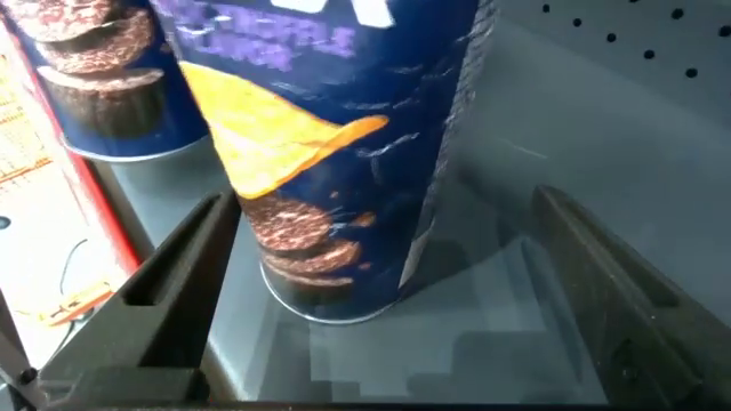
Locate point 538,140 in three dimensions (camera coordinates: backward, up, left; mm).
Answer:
(-227, 39, -107)

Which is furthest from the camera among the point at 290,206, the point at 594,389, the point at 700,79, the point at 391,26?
the point at 700,79

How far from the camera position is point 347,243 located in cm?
10.7

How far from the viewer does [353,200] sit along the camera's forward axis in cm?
9.3

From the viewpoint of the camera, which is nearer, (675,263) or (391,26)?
(391,26)

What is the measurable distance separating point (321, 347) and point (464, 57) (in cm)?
12.6

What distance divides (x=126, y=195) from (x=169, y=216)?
30mm

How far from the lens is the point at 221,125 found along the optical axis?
0.082 metres

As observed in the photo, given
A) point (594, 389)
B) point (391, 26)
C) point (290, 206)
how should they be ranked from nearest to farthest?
point (391, 26)
point (290, 206)
point (594, 389)

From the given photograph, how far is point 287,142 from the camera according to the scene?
7.9 centimetres

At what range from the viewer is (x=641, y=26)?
22.5 cm

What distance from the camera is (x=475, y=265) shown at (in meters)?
0.180

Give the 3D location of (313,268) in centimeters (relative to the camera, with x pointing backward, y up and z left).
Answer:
(-11.8, -2.0, 1.6)

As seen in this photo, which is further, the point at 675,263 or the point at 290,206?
the point at 675,263

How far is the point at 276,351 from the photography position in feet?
0.504

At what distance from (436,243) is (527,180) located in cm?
7.0

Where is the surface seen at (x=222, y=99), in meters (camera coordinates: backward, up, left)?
(-0.076, 0.021, 0.029)

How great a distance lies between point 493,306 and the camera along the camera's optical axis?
0.168 m

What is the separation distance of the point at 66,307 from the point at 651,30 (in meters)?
1.207

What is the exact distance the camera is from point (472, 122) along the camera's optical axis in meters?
0.237

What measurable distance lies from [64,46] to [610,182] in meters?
0.261

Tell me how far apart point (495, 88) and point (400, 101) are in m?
0.205

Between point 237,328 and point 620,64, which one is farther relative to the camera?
point 620,64
